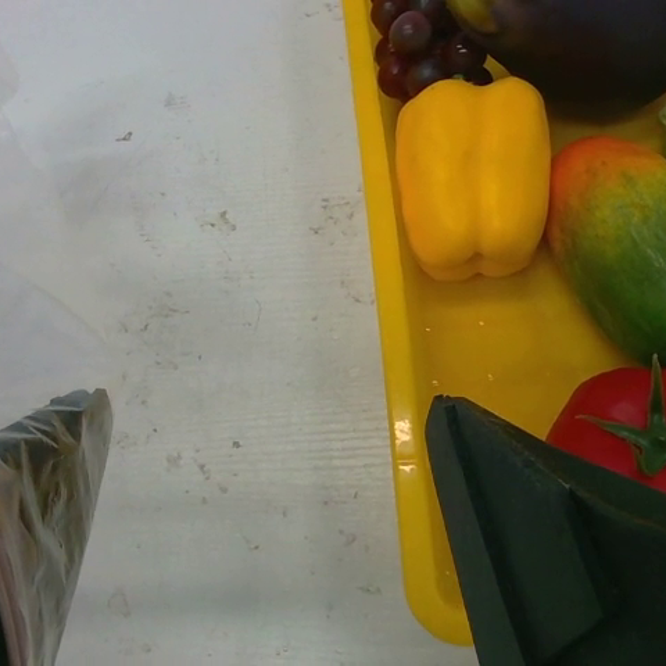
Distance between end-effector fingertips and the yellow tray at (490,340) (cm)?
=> 17.4 cm
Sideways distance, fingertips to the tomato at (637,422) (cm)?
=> right by 12.8 cm
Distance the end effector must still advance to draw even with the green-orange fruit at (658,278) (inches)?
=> 3.1 in
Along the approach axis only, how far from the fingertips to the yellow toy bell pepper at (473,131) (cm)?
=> 14.2 cm
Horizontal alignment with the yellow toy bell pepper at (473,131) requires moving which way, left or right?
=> right
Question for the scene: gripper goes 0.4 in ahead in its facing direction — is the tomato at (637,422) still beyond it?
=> yes
